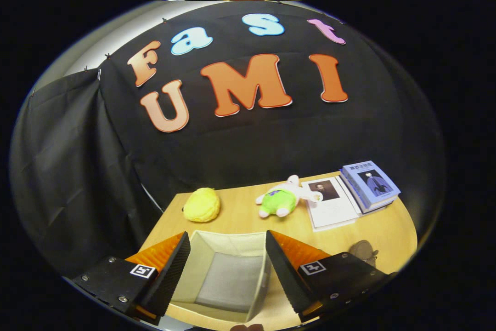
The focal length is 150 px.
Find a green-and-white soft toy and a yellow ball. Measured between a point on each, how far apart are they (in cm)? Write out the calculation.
Green-and-white soft toy: pixel (279, 201), depth ≈ 45.1 cm
Yellow ball: pixel (203, 203), depth ≈ 58.7 cm
Gap across the image ≈ 26.4 cm
Depth gap = 58.7 - 45.1 = 13.6 cm
Distance = sqrt(gap across the image^2 + depth gap^2) = sqrt(26.4^2 + 13.6^2) = 29.7 cm
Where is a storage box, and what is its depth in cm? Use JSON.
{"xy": [223, 251], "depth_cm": 40.4}
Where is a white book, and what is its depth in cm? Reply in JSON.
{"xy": [334, 212], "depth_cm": 39.0}
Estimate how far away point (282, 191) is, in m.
0.460
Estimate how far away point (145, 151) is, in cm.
92.3
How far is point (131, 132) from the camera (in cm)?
84.2
